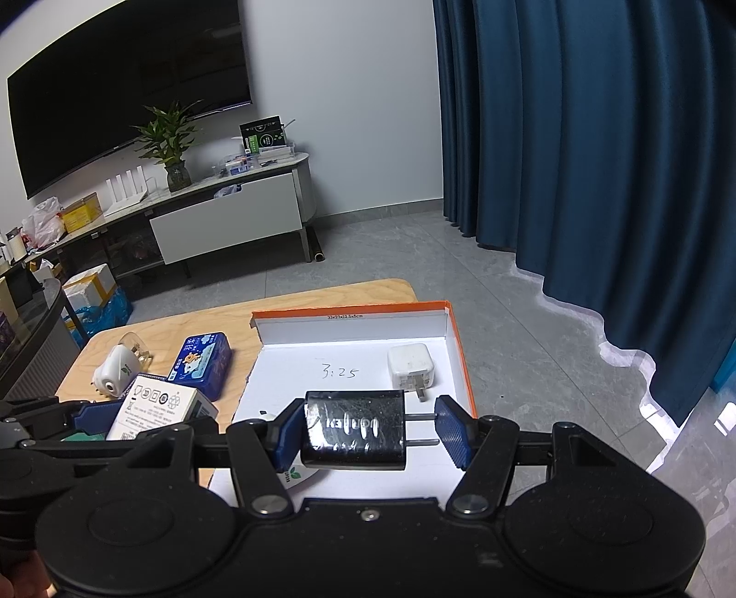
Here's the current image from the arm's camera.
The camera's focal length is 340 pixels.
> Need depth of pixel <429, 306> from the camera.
The camera is 0.38 m from pixel <429, 306>.
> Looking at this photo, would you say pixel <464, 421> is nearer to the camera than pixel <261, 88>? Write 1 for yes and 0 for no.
1
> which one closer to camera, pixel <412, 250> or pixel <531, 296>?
Pixel <531, 296> is nearer the lens.
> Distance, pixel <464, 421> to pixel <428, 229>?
approx 1.70 m
